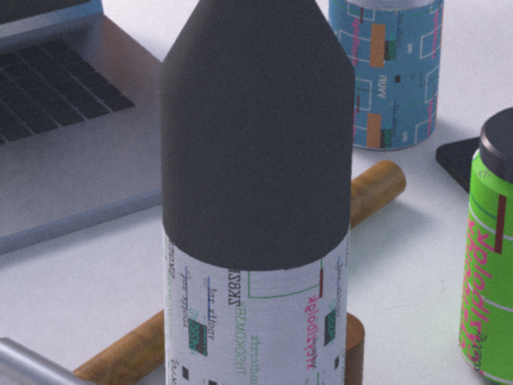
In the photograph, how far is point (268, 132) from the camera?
0.819 meters

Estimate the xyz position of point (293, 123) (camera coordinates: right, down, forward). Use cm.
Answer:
(1.6, -3.0, 82.0)

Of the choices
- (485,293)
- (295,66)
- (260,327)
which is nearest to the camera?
(295,66)

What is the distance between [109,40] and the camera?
4.441ft

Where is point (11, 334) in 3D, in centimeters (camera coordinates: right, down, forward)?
(-13.8, 8.0, 107.7)

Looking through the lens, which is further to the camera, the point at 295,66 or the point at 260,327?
the point at 260,327

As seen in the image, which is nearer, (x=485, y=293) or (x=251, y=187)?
(x=251, y=187)

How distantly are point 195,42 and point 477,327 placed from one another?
11.13 inches

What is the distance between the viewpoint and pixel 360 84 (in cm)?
122.2

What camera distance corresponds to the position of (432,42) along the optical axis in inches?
47.90

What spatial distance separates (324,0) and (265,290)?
0.606 m

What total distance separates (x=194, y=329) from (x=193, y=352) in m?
0.014

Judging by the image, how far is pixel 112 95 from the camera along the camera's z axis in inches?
50.55

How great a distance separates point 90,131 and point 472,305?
331 millimetres

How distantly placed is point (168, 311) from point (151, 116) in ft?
1.228

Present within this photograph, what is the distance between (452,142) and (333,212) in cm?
39.5

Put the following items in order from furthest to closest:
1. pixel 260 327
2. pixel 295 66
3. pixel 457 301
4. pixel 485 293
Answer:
1. pixel 457 301
2. pixel 485 293
3. pixel 260 327
4. pixel 295 66

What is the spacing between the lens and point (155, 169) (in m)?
1.205

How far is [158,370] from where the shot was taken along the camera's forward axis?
1.049 metres

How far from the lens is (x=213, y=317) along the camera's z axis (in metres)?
0.876

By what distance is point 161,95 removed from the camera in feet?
2.777

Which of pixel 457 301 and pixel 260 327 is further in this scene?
pixel 457 301

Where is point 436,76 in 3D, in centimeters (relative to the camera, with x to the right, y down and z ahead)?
(11.7, -7.5, 123.9)
